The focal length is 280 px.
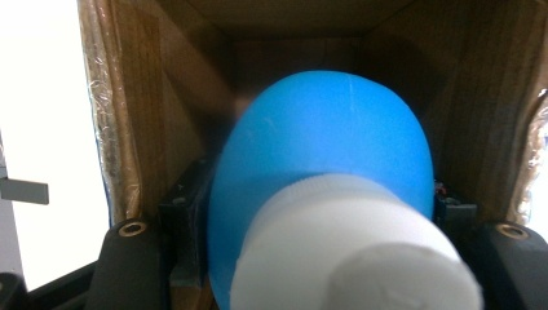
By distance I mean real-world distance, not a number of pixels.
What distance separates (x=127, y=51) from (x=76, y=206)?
10.64 inches

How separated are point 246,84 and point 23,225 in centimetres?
26.2

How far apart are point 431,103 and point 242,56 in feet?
0.518

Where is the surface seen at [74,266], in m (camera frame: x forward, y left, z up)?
(0.282, 0.203, -0.113)

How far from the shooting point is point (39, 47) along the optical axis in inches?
9.25

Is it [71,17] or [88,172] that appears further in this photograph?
[88,172]

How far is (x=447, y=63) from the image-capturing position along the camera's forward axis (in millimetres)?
84

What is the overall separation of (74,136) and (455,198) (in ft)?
0.951

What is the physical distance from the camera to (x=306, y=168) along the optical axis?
0.233 ft

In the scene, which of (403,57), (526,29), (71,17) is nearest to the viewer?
(526,29)

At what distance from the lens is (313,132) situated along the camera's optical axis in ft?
0.239

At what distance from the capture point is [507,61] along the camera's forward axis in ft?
0.228

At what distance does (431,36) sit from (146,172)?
0.324 feet

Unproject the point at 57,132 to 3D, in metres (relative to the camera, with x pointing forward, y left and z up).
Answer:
(0.251, 0.196, 0.021)

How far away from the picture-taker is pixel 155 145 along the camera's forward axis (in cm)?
7.3

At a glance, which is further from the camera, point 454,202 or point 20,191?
point 20,191

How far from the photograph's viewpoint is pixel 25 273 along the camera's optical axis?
0.286m

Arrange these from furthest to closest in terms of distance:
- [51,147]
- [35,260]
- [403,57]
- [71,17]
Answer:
[35,260] → [51,147] → [71,17] → [403,57]

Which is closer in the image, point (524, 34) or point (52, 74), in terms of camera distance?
point (524, 34)

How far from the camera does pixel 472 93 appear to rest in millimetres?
73

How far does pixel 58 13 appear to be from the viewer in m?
0.227

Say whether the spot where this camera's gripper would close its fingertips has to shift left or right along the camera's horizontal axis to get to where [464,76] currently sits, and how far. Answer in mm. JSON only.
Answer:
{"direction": "right", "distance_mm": 42}

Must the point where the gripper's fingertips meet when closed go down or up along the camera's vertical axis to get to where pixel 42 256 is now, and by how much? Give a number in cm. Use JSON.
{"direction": "down", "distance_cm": 9.5}

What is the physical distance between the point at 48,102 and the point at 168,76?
237mm

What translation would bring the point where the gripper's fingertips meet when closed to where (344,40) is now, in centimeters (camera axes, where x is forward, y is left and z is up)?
(9.9, -4.4, 9.5)

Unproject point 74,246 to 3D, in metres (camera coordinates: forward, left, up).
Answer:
(0.276, 0.199, -0.090)

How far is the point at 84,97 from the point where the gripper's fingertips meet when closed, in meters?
0.223
